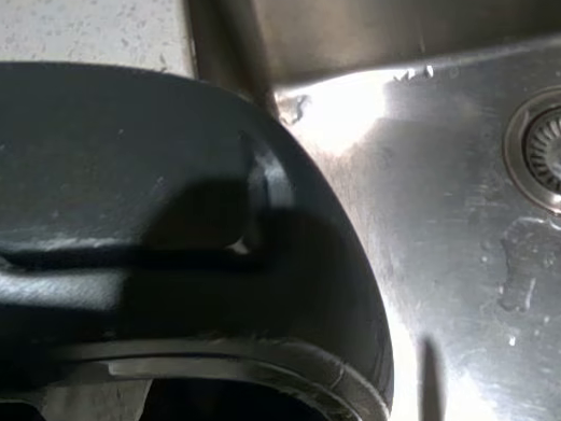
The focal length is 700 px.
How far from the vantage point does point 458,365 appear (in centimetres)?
47.7

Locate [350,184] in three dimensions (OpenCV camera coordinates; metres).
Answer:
(0.056, -0.020, 0.543)

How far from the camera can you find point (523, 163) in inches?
21.01

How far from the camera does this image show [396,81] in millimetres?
566

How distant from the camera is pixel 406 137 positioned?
1.819ft

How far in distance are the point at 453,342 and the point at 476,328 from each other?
20mm

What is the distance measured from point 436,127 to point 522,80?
0.084m

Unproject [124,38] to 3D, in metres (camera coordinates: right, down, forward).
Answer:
(-0.075, -0.085, 0.361)

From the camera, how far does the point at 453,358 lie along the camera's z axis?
1.573ft

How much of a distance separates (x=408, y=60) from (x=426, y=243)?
0.500ft

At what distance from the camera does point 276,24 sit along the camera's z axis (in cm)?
49.8

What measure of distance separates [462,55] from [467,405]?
27.6cm

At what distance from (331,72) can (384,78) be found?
45mm

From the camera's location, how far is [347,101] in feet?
1.864

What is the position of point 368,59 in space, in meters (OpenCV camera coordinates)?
(0.071, -0.120, 0.552)

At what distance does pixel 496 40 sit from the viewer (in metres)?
0.546

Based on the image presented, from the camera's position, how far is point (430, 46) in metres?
0.547
